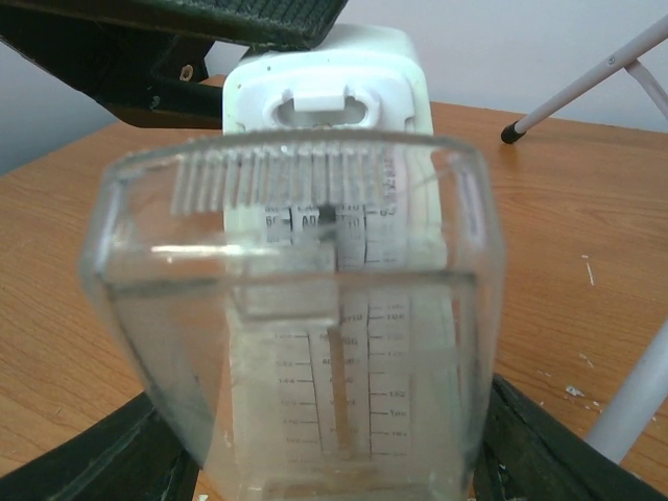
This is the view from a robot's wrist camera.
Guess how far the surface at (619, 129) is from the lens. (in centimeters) That's 46.2 cm.
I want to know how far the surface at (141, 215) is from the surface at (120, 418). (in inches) ~1.3 in
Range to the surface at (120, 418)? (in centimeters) It's 6.7 cm away.
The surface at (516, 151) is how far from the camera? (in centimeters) 43.9 cm.
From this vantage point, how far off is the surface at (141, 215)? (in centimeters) Somewhere near 6.2 cm.
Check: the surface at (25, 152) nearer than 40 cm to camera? No.
